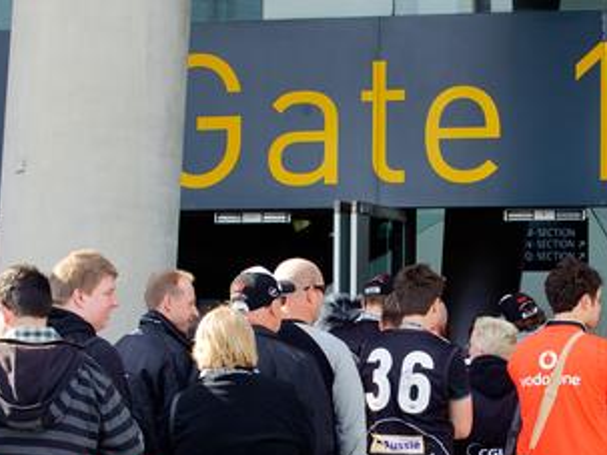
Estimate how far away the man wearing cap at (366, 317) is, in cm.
910.2
